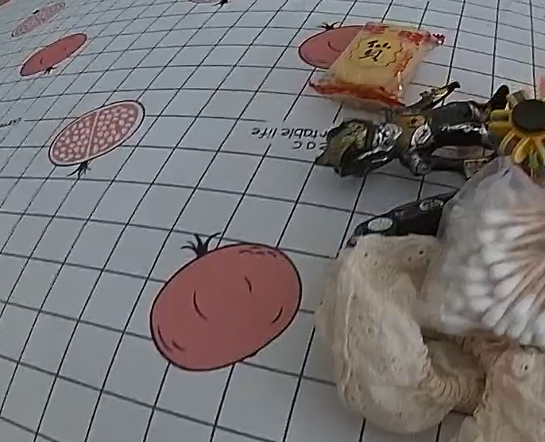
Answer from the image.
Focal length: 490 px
Prompt: How far does the spot at pixel <363, 117> lie from the point of view of this shot? [centimetres] Round it.
Response: 28

Prompt: Is the camera more than 76 centimetres away from the spot at pixel <250, 67>? Answer yes or no.
Response: no

Prompt: Which one is closer to the lens, the spot at pixel <512, 167> or the spot at pixel <202, 167>, in this image?
Response: spot at pixel <512, 167>

Prompt: How far off is the spot at pixel <337, 430> from whoever took this picture? [centimetres] Round it.
Response: 17

Prompt: Please identify which of the spot at pixel <296, 397> and the spot at pixel <345, 66> is nearest the camera.
Response: spot at pixel <296, 397>

